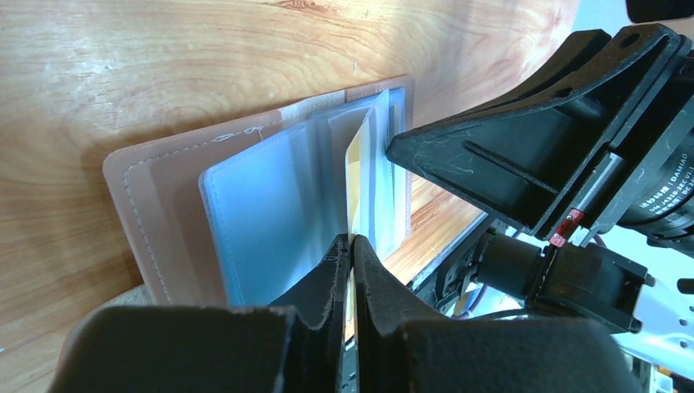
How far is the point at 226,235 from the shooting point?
0.122 meters

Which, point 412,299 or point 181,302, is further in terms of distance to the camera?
point 181,302

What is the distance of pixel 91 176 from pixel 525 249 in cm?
38.5

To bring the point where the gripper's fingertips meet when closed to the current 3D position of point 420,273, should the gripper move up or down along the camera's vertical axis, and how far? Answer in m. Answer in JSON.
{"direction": "down", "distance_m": 0.047}

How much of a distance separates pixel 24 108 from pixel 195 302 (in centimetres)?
7.5

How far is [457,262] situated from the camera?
0.351 meters

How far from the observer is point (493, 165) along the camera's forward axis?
171 mm

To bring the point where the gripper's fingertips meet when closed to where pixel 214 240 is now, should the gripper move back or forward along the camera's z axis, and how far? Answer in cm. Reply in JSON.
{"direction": "back", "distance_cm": 2.8}

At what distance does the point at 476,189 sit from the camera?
176 mm

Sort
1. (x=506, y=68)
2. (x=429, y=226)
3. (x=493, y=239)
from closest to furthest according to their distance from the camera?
(x=429, y=226)
(x=506, y=68)
(x=493, y=239)

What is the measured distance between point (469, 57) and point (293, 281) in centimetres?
20.1

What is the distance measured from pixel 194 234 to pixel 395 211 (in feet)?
0.434

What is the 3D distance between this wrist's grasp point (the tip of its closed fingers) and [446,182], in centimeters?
6.1

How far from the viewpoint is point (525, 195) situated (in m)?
0.174

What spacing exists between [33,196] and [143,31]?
49mm

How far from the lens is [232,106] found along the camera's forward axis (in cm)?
11.8

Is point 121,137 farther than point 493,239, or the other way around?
point 493,239

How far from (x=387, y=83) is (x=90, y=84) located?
13.1cm

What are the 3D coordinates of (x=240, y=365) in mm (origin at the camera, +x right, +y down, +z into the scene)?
(-10, 14, 30)

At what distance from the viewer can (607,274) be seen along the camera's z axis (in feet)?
1.046

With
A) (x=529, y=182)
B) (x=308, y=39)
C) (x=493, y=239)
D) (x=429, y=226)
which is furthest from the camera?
(x=493, y=239)

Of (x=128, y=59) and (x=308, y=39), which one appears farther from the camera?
(x=308, y=39)

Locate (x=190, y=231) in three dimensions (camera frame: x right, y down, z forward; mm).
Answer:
(-53, 10, 116)

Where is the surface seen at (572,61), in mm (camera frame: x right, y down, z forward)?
(108, -68, 173)

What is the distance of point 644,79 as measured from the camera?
0.467 ft

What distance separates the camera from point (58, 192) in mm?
88

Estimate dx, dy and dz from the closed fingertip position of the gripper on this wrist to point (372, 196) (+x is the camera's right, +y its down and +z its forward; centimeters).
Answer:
(1.1, -1.9, 2.8)
